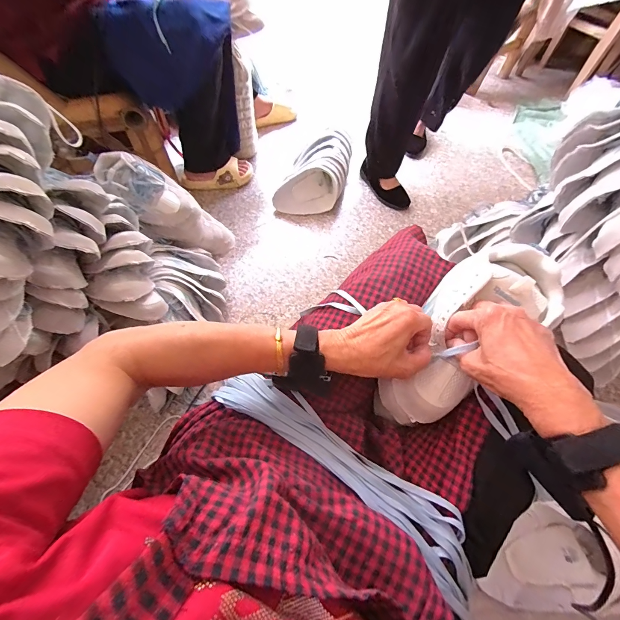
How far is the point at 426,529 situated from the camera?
0.974 feet

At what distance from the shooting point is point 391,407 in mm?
397

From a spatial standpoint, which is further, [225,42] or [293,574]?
[225,42]

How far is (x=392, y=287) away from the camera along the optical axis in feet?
1.328

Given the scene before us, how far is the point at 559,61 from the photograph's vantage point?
1426 millimetres

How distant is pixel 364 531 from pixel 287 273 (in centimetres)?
74.6

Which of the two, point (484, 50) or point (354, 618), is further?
point (484, 50)

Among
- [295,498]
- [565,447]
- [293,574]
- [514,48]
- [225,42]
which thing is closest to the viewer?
[293,574]

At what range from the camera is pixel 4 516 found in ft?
0.479

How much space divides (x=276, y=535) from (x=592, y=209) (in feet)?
2.477

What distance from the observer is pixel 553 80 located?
58.65 inches

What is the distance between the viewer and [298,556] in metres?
0.190

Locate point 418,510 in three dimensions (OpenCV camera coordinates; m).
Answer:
(0.111, 0.205, 0.306)

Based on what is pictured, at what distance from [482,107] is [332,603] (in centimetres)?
174.7

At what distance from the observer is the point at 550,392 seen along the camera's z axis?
235 mm

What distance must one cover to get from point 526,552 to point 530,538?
2.6 cm

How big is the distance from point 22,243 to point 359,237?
0.818 meters

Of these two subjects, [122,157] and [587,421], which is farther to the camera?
[122,157]

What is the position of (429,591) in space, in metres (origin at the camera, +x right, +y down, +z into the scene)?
(0.093, 0.221, 0.235)

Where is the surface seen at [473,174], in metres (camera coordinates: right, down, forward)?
(0.618, -0.510, 1.127)

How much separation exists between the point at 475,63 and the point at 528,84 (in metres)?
1.061

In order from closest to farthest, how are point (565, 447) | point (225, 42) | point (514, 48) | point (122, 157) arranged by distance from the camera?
point (565, 447) < point (122, 157) < point (225, 42) < point (514, 48)

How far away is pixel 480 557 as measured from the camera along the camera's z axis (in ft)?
1.031
